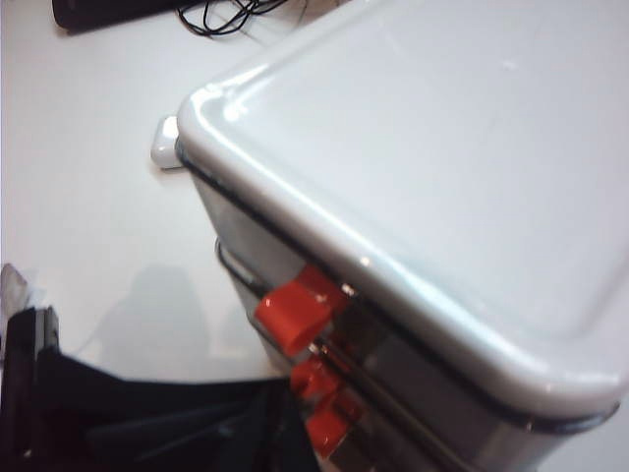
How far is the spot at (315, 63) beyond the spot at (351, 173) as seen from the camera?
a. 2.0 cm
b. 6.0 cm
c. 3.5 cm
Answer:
c
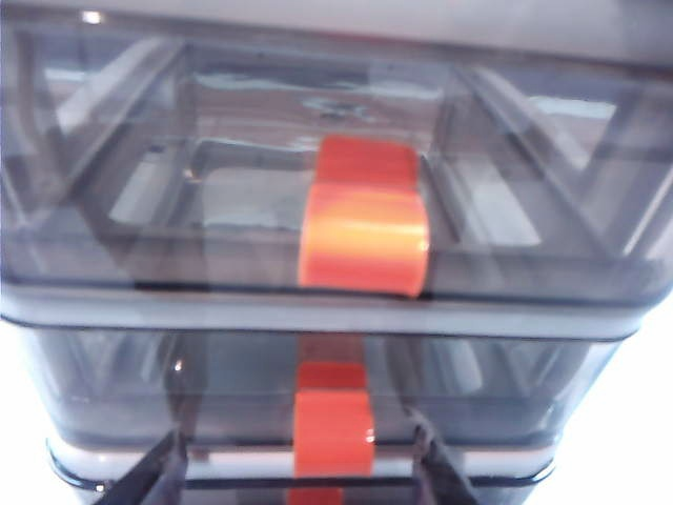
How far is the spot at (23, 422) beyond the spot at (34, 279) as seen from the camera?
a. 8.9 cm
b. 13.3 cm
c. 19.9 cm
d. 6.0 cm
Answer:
a
